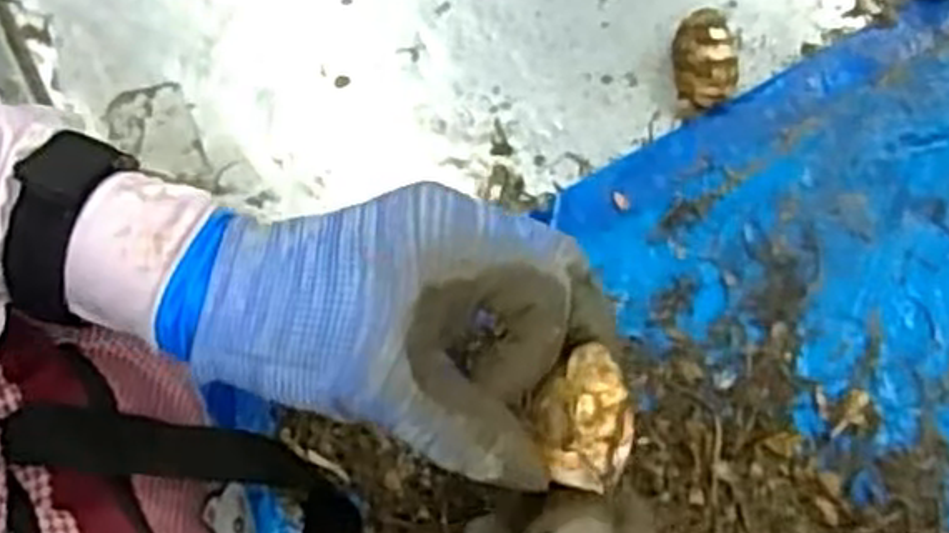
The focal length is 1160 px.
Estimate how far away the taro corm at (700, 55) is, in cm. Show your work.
Edges: (704, 8), (704, 113)
Physical size ≈ 5.6 cm
Apparent size = 113 − 8 = 105 px
Depth = focal length × physical size / apparent size = 1160 × 5.6 / 105 = 61.9 cm
